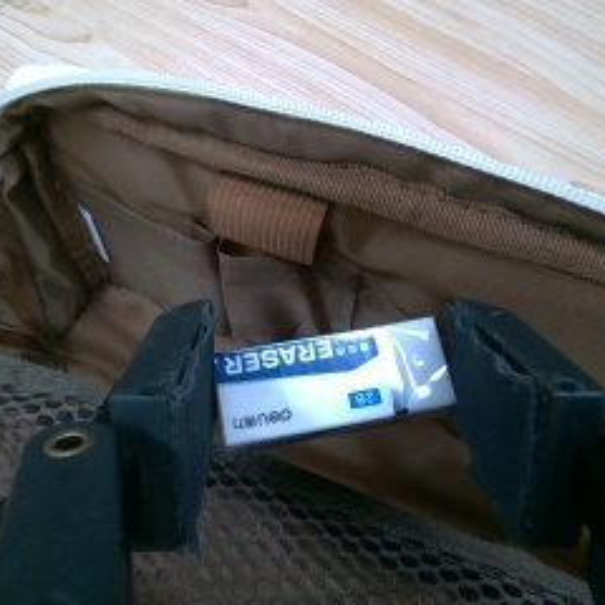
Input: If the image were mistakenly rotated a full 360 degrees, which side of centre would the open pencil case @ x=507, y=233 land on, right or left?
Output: right
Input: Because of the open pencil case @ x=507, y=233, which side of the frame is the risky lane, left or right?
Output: right
